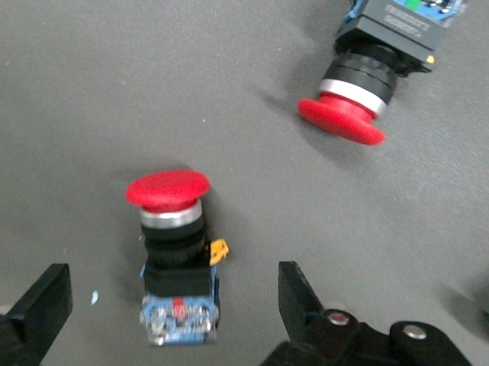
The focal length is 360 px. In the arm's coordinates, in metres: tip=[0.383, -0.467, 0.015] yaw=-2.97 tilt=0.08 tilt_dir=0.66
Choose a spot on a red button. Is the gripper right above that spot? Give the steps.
Red button: at (172, 249)
Where the gripper would land: (175, 286)
Offset right in the picture ≈ -0.001 m
Offset up in the picture ≈ 0.018 m
Picture right, in the arm's axes = (cos(yaw), sin(yaw)) = (cos(-2.97), sin(-2.97)) = (-0.985, -0.171)
Picture up, in the arm's axes = (-sin(yaw), cos(yaw)) = (0.171, -0.985)
Move = offset right × picture right + offset up × picture up = -0.001 × (-0.985, -0.171) + 0.018 × (0.171, -0.985) = (0.004, -0.018) m
Target = tip + move = (0.383, -0.467) + (0.004, -0.018) = (0.387, -0.485) m
Distance to move = √(0.004² + (-0.018)²) = 0.018 m
Lined up (within 0.02 m)? 0.018 < 0.02, so yes
